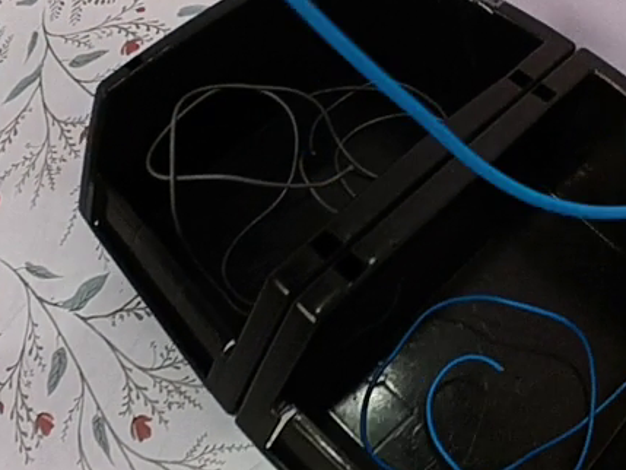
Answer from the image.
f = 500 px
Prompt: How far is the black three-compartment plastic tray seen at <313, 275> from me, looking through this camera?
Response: The distance from the camera to the black three-compartment plastic tray seen at <313, 275> comes out to 129mm.

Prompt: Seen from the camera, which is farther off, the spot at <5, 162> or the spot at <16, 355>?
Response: Between the spot at <5, 162> and the spot at <16, 355>, the one lying at greater depth is the spot at <5, 162>.

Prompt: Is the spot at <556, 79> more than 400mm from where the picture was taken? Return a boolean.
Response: False

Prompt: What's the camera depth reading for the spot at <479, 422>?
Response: The distance from the camera to the spot at <479, 422> is 174mm.

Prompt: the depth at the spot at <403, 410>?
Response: The distance from the camera to the spot at <403, 410> is 181mm.

